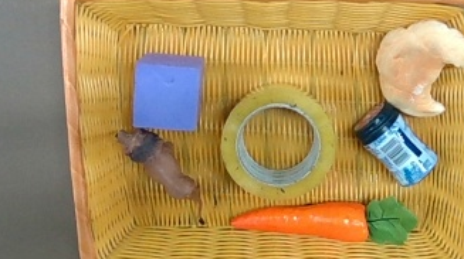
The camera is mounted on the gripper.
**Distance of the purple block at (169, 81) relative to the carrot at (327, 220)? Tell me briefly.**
Roughly 213 mm.

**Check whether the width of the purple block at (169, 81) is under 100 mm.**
yes

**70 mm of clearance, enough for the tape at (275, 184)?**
no

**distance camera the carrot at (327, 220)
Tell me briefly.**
It's roughly 565 mm from the lens.

